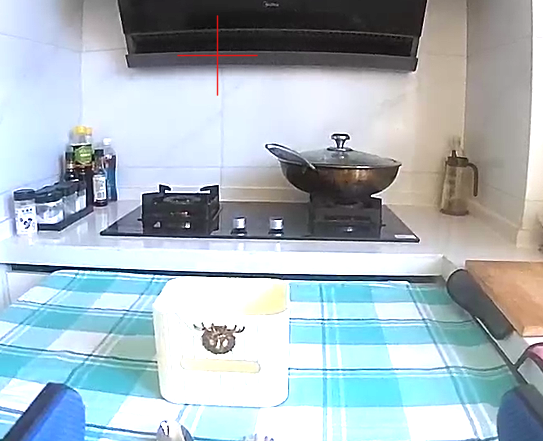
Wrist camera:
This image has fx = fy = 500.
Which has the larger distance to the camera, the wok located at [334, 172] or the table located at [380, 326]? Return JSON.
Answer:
{"result": "wok"}
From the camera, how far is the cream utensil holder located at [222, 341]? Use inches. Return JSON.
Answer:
{"result_in": 22.0}
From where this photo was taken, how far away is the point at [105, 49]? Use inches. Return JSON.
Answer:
{"result_in": 59.5}
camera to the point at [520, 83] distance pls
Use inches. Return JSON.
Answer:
{"result_in": 42.8}
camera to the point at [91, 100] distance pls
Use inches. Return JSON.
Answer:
{"result_in": 60.8}
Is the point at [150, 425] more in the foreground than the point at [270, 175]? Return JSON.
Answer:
{"result": true}
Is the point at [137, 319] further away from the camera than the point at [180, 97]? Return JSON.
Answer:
{"result": false}
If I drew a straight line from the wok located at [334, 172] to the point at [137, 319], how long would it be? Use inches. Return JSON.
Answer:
{"result_in": 22.9}
